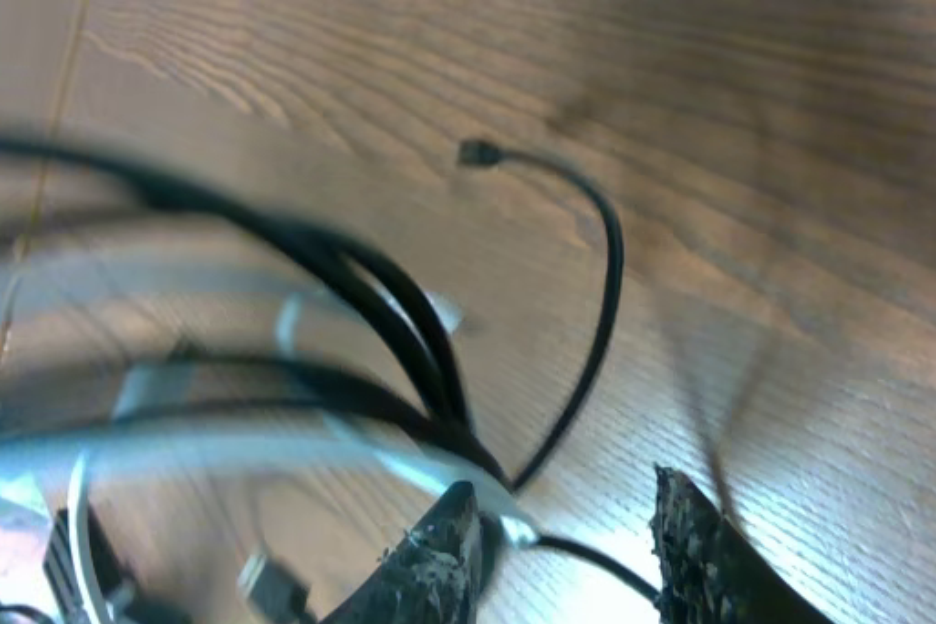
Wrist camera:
tool-frame planar end effector move to the black plug located at 274,592 (centimetres; positive means right and up)	(-16.6, -22.0)
